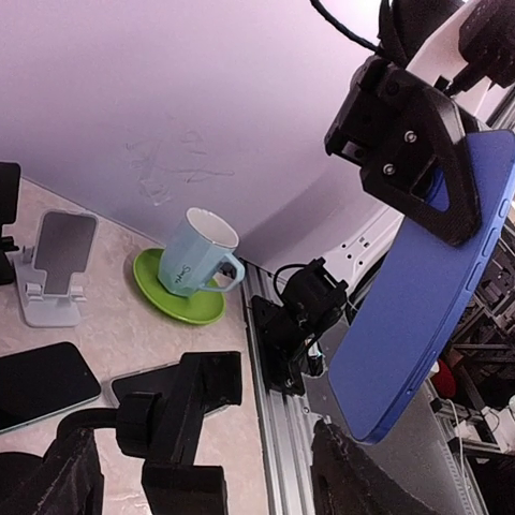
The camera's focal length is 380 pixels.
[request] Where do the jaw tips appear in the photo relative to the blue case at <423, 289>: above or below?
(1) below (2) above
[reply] (1) below
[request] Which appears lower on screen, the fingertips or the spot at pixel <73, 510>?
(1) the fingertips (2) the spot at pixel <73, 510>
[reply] (2) the spot at pixel <73, 510>
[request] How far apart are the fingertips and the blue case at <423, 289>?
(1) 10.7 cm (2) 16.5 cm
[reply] (1) 10.7 cm
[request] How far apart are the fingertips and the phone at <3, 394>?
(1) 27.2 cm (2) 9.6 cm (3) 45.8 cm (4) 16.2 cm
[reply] (1) 27.2 cm
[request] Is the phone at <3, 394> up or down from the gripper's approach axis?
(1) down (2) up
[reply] (1) down
